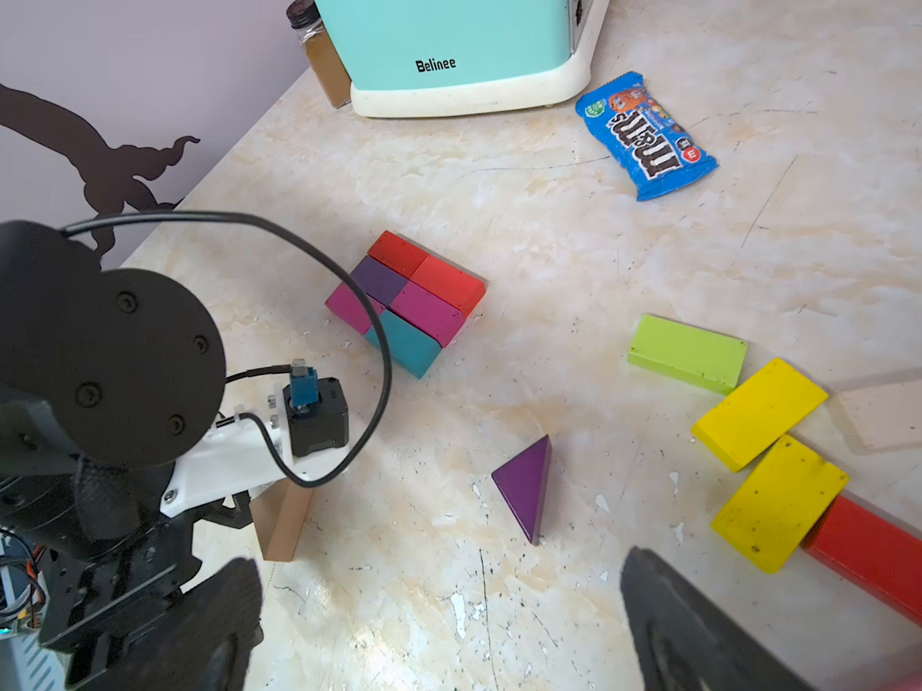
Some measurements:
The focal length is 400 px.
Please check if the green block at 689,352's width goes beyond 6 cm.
no
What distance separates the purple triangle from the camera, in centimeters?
23
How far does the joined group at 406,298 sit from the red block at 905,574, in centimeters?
32
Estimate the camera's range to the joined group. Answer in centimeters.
34
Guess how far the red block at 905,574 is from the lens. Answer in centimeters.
18
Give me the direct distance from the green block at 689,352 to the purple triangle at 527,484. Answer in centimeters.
13
